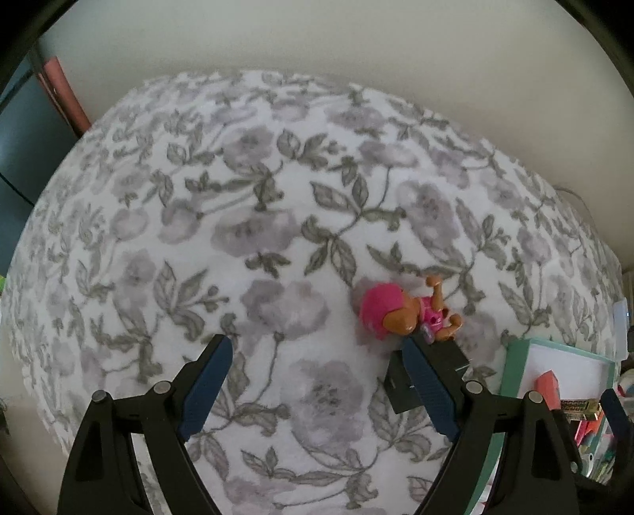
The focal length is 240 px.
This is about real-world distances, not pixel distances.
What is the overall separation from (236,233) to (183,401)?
160 millimetres

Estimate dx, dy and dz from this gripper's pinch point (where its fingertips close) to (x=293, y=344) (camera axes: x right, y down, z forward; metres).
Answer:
(-0.017, 0.018, 0.044)

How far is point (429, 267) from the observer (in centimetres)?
19.2

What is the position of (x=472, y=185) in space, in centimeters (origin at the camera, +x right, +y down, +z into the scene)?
(17.9, -9.9, 22.4)

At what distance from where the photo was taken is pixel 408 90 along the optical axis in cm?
27.8

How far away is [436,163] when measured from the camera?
232mm

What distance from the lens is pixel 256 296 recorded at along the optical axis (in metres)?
0.185

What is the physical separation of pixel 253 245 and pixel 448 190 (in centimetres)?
20.3

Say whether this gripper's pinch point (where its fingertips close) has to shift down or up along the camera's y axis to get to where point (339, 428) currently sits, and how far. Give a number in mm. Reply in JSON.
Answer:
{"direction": "down", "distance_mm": 81}

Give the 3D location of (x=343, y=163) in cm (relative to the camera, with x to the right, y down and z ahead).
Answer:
(2.8, -11.1, 22.9)

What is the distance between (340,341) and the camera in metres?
0.175

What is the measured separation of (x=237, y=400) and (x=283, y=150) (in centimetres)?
24.0

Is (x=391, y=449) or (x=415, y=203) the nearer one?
(x=391, y=449)

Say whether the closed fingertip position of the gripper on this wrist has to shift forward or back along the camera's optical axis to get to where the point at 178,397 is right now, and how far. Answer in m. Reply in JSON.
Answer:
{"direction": "back", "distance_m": 0.065}

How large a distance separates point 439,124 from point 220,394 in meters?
0.396

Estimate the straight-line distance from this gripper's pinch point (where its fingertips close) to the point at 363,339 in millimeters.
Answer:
59

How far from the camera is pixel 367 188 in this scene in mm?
218

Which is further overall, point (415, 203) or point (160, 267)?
point (415, 203)

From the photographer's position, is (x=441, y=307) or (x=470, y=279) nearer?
(x=441, y=307)

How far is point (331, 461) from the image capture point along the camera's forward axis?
144mm

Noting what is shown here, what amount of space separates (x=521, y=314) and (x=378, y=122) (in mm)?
272

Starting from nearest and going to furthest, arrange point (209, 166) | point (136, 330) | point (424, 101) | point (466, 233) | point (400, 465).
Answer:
point (400, 465)
point (136, 330)
point (466, 233)
point (209, 166)
point (424, 101)

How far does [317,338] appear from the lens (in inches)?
6.91

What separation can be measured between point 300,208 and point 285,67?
0.321m

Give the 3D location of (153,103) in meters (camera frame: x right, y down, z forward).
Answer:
(-0.306, -0.319, 0.299)

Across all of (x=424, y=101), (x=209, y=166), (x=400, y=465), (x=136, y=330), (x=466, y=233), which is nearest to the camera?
(x=400, y=465)

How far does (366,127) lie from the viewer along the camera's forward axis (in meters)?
0.250
